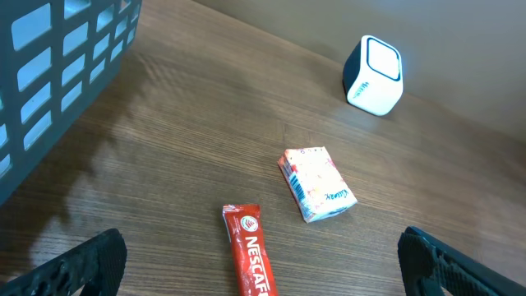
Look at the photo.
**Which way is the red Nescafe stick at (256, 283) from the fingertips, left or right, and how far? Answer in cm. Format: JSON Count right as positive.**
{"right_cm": -0.4}

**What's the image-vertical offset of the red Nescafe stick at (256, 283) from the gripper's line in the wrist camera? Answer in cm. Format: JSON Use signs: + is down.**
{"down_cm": 9.6}

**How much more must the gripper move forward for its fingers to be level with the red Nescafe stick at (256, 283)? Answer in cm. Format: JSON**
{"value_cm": 5.6}

